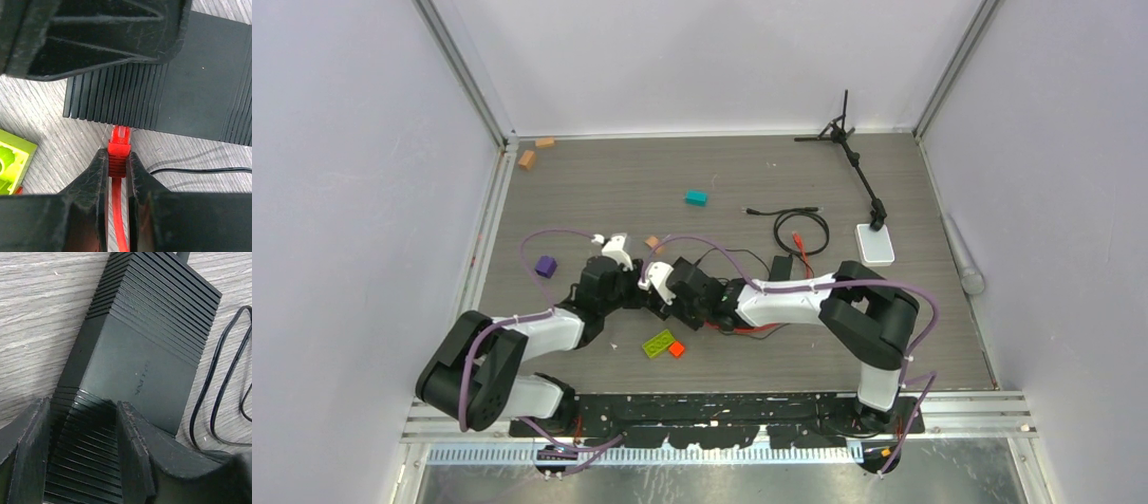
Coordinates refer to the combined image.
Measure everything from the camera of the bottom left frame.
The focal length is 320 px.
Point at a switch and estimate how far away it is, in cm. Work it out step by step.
Location: (137, 353)
Edge pixels: (69, 355), (186, 401)
Span in pixels = sqrt((186 - 69)^2 + (401 - 355)^2) = 126 px
True span: about 6.6 cm
Depth = focal length * true span / span in pixels = 320 * 6.6 / 126 = 16.8 cm
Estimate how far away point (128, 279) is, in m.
0.154
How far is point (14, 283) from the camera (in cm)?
15.5
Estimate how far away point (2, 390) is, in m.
0.151
